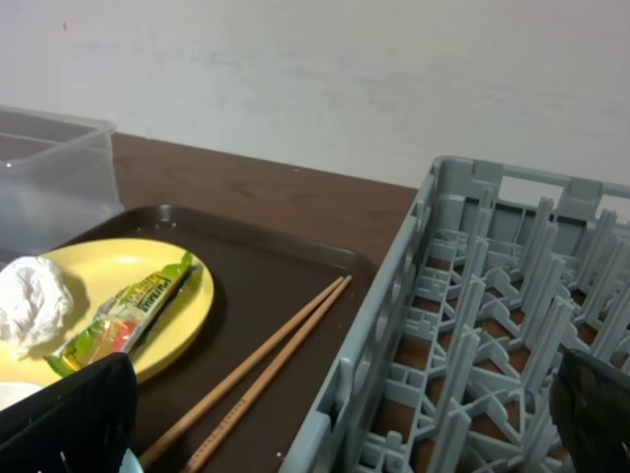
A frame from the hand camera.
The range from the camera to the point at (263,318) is 36 centimetres.
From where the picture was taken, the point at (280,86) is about 62 centimetres away.
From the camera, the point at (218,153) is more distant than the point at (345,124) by 9 centimetres.
